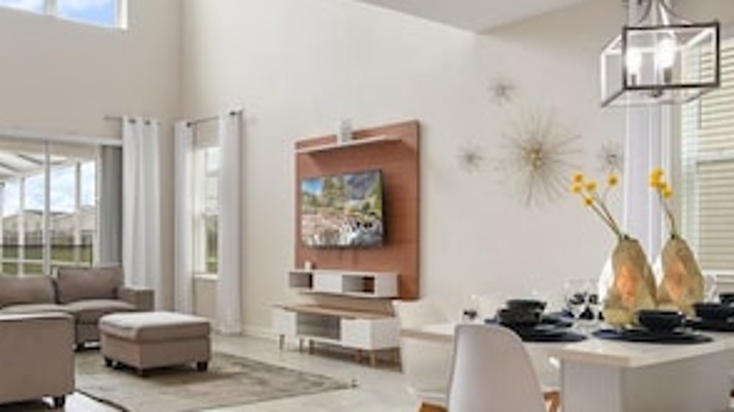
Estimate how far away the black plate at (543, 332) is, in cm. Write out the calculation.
Opposite edges: (501, 324), (586, 337)
Physical size ~ 31.6 cm
Apparent size = sqrt((586 - 501)**2 + (337 - 324)**2) = 86 px
Focal length ~ 720 px
Distance = focal length * physical size / apparent size = 720 * 31.6 / 86 = 264.6 cm
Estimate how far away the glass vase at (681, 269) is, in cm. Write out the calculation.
Opposite edges: (682, 237), (682, 312)
Physical size ~ 32.5 cm
Apparent size = 312 - 237 = 75 px
Distance = focal length * physical size / apparent size = 720 * 32.5 / 75 = 312.0 cm
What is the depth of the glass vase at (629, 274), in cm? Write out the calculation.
Opposite edges: (627, 235), (627, 325)
Physical size ~ 36.8 cm
Apparent size = 325 - 235 = 90 px
Distance = focal length * physical size / apparent size = 720 * 36.8 / 90 = 294.4 cm
